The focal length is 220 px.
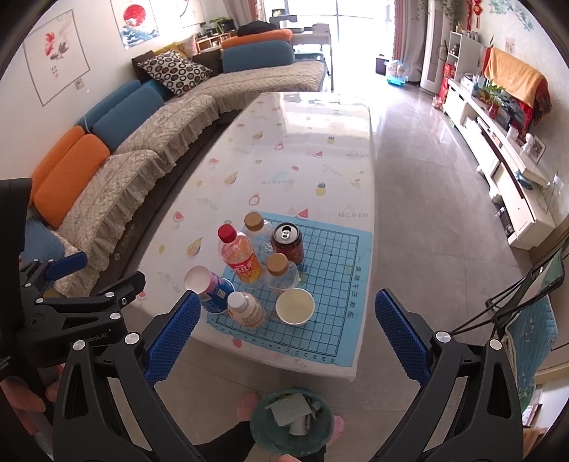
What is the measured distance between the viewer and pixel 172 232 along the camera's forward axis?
0.647m

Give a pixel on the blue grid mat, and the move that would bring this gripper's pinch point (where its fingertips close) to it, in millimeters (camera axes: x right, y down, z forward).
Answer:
(331, 284), offset (103, 88, 374)

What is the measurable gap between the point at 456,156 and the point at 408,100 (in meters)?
1.135

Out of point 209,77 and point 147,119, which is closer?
point 147,119

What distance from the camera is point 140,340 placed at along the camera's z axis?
0.214ft

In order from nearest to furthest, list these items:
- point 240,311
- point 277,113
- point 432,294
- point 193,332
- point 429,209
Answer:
1. point 240,311
2. point 193,332
3. point 432,294
4. point 277,113
5. point 429,209

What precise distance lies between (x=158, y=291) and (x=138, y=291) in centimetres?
48.3

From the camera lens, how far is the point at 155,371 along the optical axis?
0.063 metres

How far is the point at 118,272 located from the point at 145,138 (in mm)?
906

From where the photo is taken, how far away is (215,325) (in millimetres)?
474

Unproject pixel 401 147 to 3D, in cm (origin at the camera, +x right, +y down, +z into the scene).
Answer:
(90.3, -67.1, 146.3)

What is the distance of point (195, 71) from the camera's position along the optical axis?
1.643 metres

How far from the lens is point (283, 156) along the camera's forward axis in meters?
0.785

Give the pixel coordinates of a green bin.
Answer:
(292,421)

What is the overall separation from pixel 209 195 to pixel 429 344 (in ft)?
2.449

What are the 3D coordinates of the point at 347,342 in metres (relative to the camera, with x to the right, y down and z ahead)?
(0.132, 0.242, 0.422)

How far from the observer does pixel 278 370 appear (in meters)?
0.773

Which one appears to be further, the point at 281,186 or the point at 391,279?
the point at 391,279

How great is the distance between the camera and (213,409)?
2.221 feet
